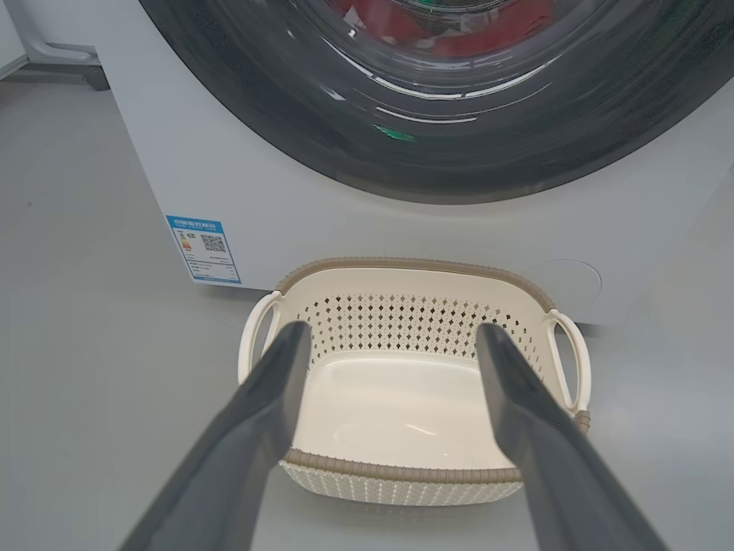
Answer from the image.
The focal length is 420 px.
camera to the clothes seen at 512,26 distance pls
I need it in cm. 34.5 cm
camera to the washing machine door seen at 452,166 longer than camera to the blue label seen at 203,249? no
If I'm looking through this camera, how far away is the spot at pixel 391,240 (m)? 0.449 m
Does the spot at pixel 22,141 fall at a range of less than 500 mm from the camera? no
